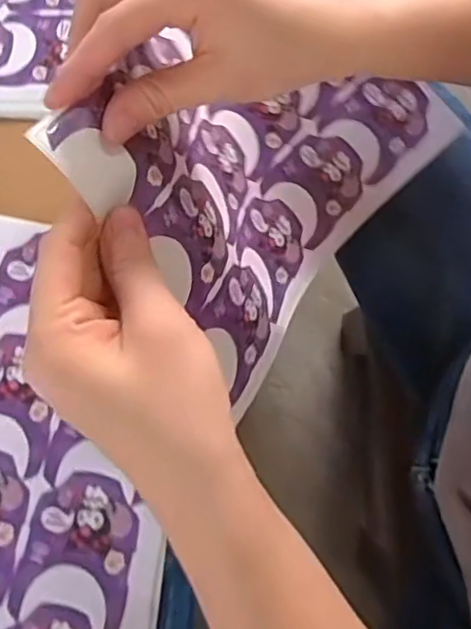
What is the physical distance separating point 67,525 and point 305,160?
24.6 centimetres

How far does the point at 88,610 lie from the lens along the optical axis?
14.21 inches

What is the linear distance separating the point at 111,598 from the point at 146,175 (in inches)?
8.69

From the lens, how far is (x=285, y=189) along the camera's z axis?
38.0cm

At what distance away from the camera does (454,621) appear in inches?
18.07

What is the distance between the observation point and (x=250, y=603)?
25.7 cm

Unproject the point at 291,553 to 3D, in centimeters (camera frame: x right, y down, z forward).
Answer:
(2.2, 8.5, 27.5)

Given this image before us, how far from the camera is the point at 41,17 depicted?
1.267 ft

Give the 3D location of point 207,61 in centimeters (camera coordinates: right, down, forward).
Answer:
(-1.2, -10.9, 23.5)

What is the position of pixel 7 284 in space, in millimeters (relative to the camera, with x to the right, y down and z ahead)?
(-138, -25, 373)

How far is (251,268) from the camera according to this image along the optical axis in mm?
349

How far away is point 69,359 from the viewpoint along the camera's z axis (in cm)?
22.4

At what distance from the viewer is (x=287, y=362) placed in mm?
812

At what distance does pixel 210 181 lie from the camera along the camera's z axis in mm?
320
